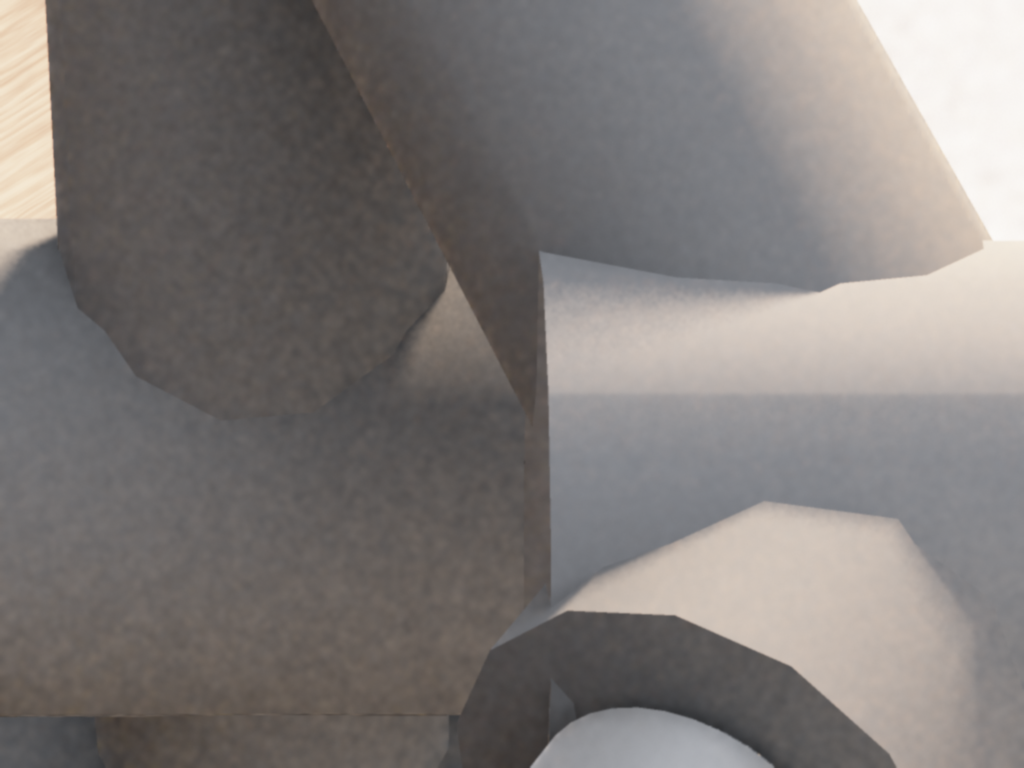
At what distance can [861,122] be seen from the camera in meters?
0.52

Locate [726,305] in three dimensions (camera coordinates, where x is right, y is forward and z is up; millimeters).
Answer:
(32, 504, 12)

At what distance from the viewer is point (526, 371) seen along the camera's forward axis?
0.53 meters

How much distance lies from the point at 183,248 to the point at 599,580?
0.592 feet

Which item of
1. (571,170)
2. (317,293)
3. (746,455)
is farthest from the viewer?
(317,293)

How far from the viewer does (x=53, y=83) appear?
651 millimetres

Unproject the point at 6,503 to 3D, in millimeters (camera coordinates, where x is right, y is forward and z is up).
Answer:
(-98, 647, -23)

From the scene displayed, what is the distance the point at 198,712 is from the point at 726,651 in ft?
0.78

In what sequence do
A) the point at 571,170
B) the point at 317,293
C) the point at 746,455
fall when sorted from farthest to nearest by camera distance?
the point at 317,293, the point at 571,170, the point at 746,455

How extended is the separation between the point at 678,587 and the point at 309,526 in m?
0.19

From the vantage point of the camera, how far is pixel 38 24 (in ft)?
3.25

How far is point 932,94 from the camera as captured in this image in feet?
2.59

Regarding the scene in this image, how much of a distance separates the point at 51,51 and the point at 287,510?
3.95 inches

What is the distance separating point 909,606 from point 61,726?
1.066 ft

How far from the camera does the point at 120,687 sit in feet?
2.20

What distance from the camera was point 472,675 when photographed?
66.9 cm

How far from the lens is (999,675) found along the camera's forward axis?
0.48 m

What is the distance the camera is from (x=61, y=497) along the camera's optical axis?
64.7 centimetres

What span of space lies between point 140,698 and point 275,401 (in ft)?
0.24

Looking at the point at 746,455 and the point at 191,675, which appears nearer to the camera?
the point at 746,455

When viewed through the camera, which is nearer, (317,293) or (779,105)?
(779,105)

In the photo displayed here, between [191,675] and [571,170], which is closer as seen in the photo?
[571,170]

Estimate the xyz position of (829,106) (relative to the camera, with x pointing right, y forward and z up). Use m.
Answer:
(0.050, 0.520, 0.043)
